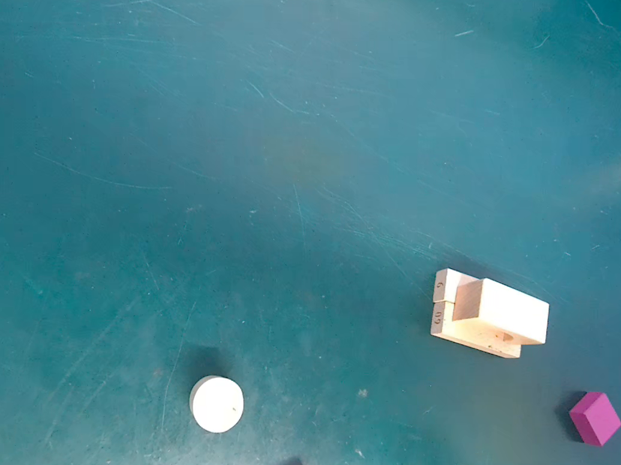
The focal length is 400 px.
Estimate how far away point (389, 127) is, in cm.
33.6
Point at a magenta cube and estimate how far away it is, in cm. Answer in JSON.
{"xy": [595, 418], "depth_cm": 33.4}
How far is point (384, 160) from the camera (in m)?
0.330
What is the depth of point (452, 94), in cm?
36.1
